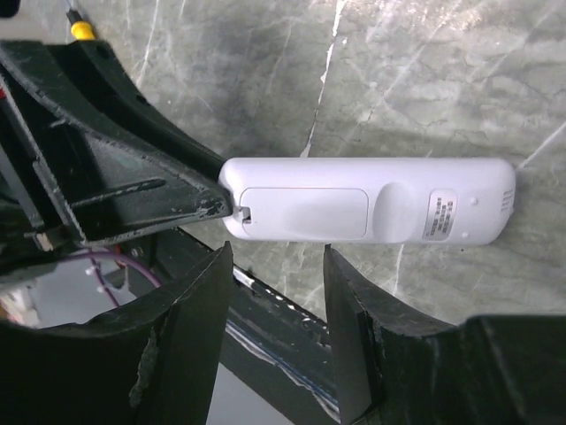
sideways offset the screwdriver vs gripper
Measure in centimeters.

19.9 centimetres left.

what's the forward distance to the screwdriver from the fingertips along the gripper's axis
Measure in centimeters.

26.6 centimetres.

